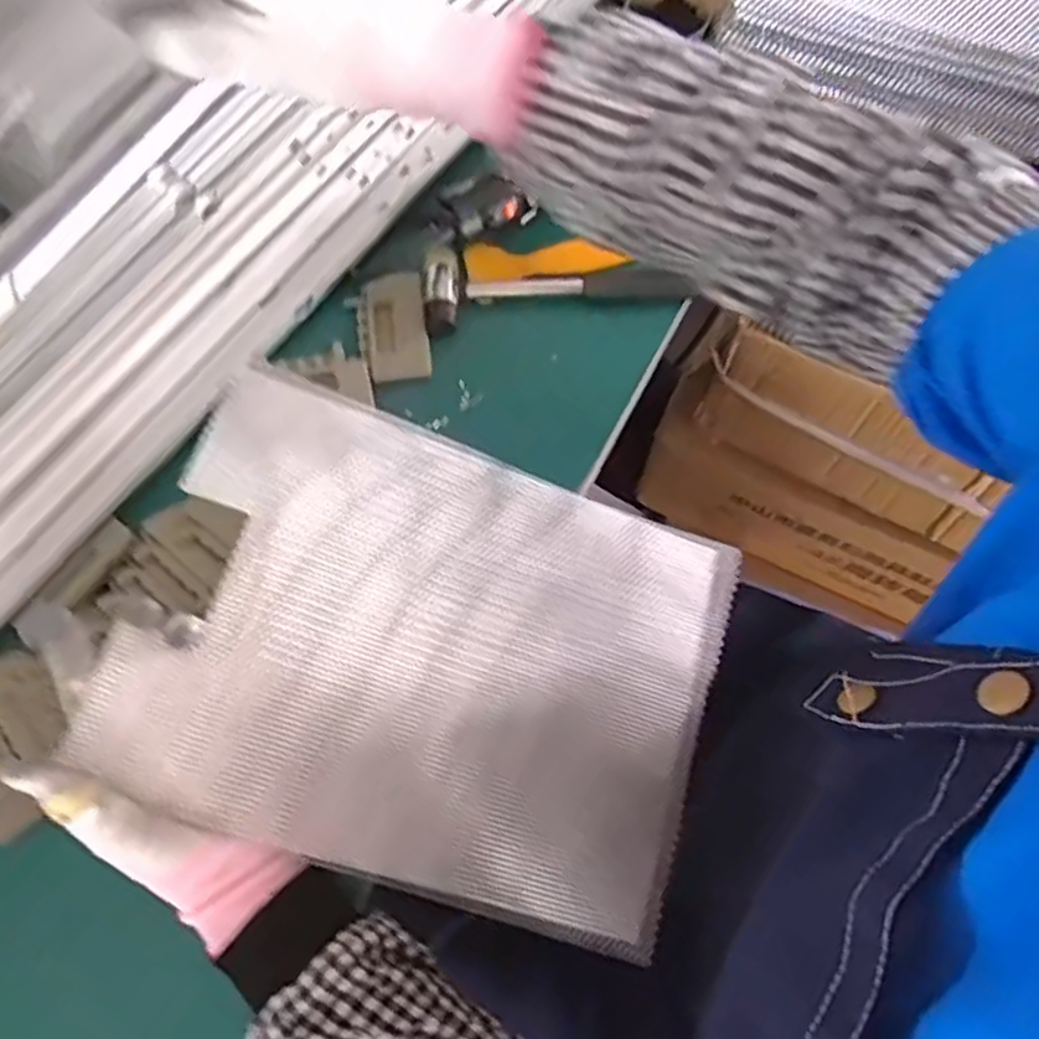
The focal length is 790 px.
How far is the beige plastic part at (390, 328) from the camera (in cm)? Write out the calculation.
Edge pixels: (385, 274), (400, 381)
True size ≈ 7.8 cm
Size in pixels = √((400 − 385)² + (381 − 274)²) = 108 px
Depth = focal length × true size / size in pixels = 790 × 7.8 / 108 = 57.1 cm
